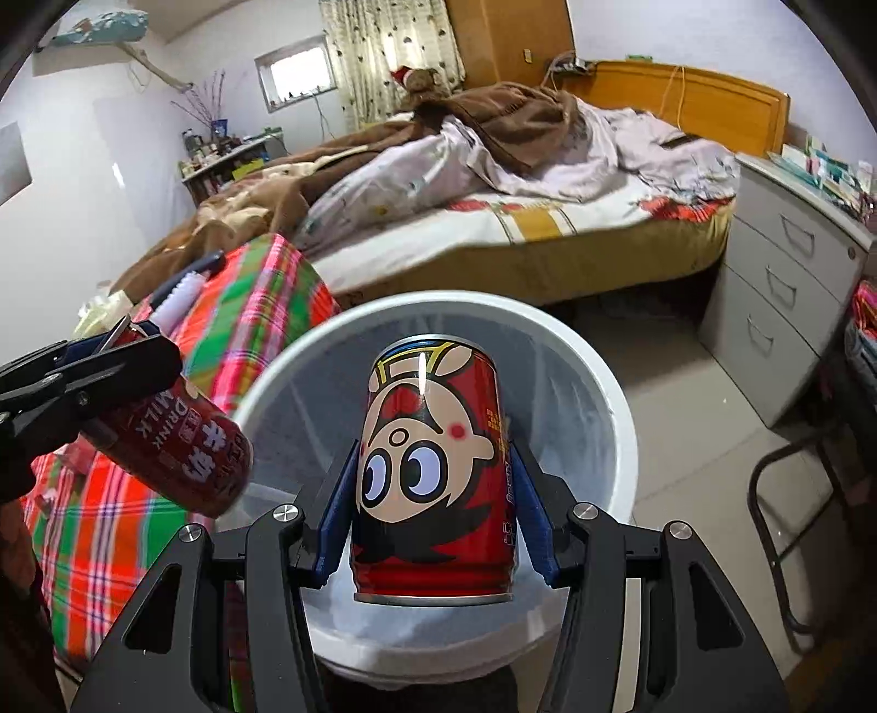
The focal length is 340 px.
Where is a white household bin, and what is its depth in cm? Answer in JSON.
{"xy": [302, 414], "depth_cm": 24.1}
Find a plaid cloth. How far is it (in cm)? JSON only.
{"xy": [245, 328], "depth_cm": 28.6}
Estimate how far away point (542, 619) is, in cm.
9.3
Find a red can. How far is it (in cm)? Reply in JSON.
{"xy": [433, 518], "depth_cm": 8.0}
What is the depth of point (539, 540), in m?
0.073
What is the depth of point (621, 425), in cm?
14.3
